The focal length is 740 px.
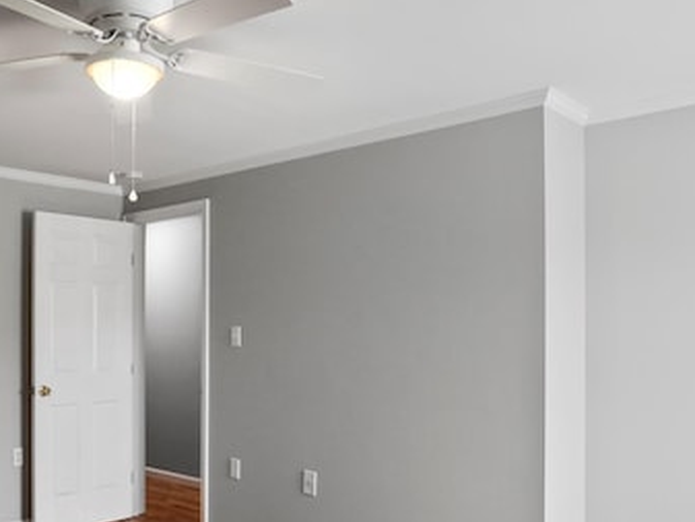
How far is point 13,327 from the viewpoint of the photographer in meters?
4.43

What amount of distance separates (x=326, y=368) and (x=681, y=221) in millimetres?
1785

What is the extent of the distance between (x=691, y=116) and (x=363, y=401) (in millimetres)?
1938

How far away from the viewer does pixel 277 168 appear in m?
4.35

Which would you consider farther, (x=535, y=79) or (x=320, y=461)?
(x=320, y=461)

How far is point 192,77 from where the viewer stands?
9.85 ft

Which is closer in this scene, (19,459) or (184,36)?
(184,36)

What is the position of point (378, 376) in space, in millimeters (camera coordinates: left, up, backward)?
(-148, -600, -3847)

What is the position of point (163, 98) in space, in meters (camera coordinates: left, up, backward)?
(0.82, 0.72, -3.25)

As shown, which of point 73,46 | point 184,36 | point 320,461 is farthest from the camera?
point 320,461

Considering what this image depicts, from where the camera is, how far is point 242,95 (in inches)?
129

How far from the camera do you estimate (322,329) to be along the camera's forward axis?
409cm

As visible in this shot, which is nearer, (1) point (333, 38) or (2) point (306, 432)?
(1) point (333, 38)

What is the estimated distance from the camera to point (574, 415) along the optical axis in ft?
11.7

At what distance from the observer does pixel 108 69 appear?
2.15 metres

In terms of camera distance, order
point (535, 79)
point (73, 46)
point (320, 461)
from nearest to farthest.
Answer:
point (73, 46) < point (535, 79) < point (320, 461)

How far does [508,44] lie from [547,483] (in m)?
1.82

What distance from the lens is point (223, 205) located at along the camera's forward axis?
4.61 m

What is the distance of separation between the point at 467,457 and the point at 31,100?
2553 millimetres

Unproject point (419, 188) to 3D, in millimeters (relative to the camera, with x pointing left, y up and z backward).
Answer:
(-334, 345, -3795)

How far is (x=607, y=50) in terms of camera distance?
9.70 ft

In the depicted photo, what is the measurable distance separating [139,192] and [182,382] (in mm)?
1962

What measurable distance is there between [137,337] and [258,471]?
1.44 m
